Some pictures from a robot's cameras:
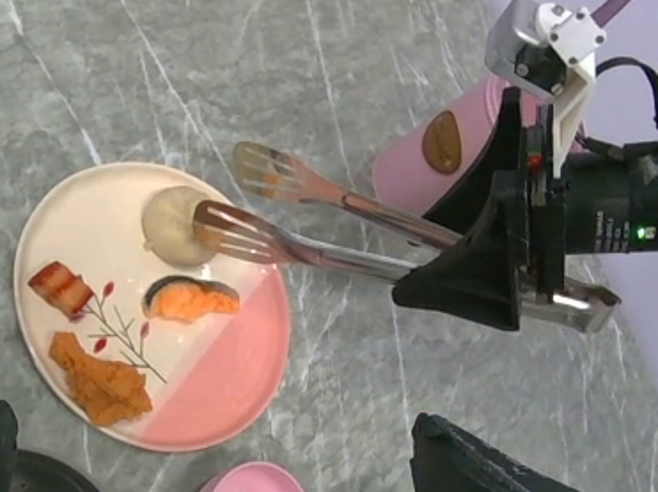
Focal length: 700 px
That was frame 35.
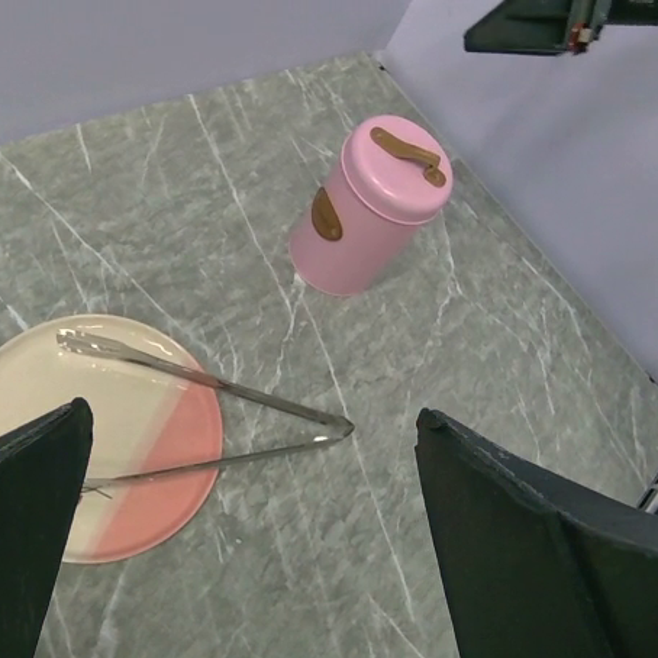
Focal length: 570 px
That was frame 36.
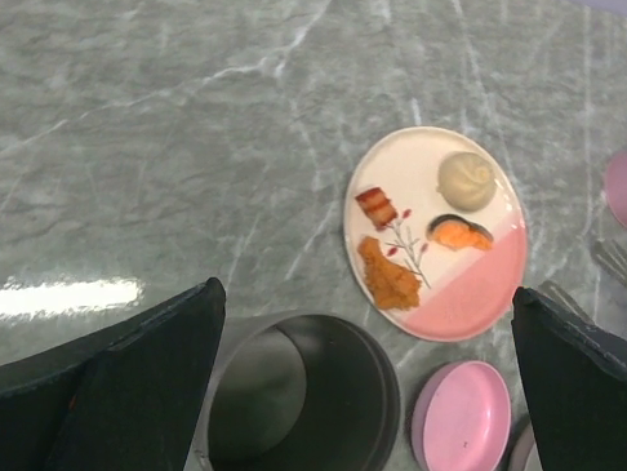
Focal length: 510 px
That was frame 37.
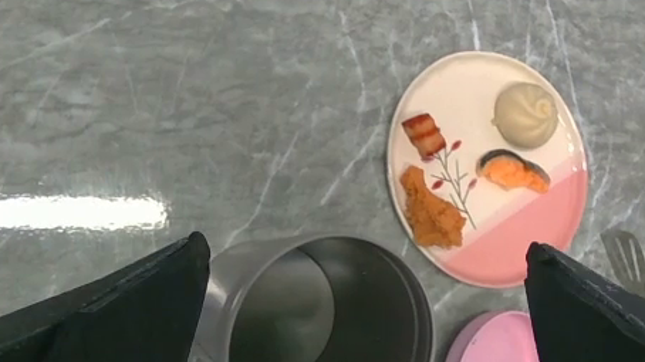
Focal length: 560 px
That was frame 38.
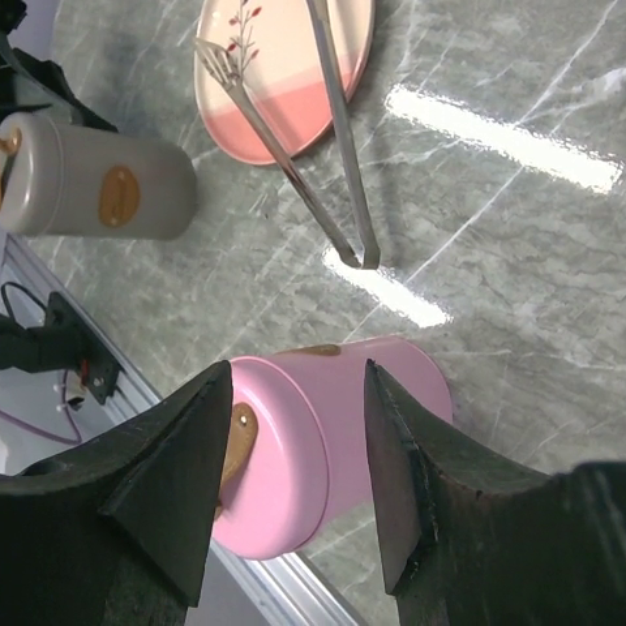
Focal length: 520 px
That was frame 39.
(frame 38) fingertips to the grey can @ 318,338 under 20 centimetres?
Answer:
No.
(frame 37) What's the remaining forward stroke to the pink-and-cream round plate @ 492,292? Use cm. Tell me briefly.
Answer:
Roughly 20.2 centimetres ahead of the tips.
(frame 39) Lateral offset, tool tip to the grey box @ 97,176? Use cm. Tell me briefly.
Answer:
Roughly 19.0 centimetres to the left for the grey box @ 97,176.
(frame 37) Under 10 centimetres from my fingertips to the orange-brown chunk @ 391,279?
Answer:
No.
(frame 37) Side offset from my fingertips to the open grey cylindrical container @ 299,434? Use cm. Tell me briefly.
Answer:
Should be 6.0 centimetres to the left.
